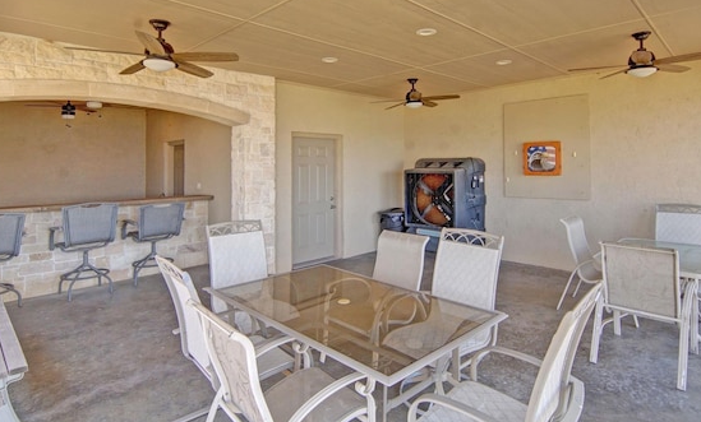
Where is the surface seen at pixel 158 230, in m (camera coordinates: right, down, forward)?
(-2.30, 0.23, 5.06)

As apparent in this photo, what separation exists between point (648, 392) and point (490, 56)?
334cm

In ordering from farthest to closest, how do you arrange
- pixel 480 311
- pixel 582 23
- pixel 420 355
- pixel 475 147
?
pixel 475 147
pixel 582 23
pixel 480 311
pixel 420 355

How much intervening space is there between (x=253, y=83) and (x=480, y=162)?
347 cm

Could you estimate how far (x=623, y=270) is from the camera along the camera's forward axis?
278 cm

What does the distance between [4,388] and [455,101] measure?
6144 millimetres

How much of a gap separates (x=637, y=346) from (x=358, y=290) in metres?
2.33

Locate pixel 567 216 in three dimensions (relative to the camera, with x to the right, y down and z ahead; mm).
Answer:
(3002, 69, 5477)

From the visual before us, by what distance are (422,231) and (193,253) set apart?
3392mm

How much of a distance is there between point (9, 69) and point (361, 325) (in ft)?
12.5

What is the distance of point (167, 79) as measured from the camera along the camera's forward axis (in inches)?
178

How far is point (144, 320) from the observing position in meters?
3.98

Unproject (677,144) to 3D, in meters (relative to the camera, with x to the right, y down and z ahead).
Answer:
(3.76, -0.76, 4.49)

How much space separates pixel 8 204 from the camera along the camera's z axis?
296 inches

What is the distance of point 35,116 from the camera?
774 cm

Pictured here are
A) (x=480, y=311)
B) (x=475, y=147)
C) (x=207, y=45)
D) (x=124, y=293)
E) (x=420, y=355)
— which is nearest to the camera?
(x=420, y=355)

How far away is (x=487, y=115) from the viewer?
6.12 metres

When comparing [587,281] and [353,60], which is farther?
[353,60]

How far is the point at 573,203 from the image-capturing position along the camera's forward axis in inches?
212

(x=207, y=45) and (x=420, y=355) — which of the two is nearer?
(x=420, y=355)

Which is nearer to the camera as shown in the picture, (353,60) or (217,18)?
(217,18)

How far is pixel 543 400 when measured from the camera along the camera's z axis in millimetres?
1372

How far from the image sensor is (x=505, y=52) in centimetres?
413
